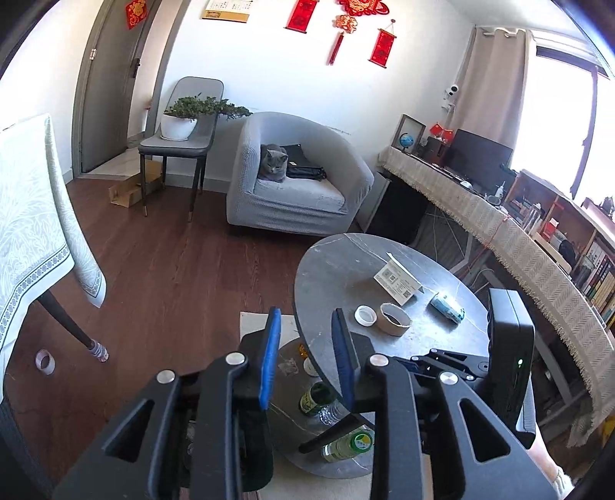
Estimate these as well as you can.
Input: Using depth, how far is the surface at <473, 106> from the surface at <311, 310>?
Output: About 80.3 in.
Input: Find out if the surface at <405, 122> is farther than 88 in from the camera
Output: No.
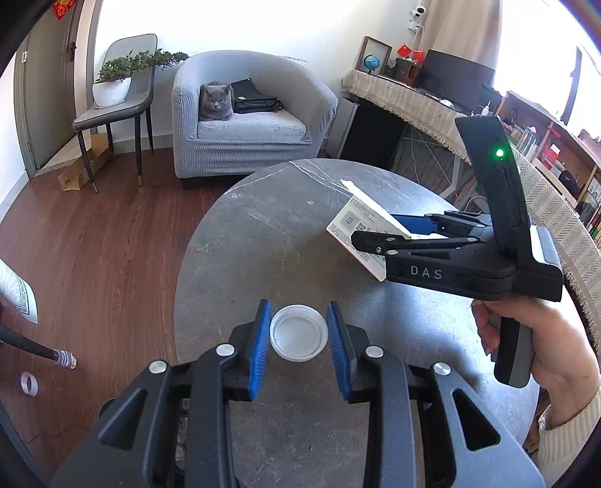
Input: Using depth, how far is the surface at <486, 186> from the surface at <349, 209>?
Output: About 4.6 in.
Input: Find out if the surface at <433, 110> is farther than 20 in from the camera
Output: Yes.
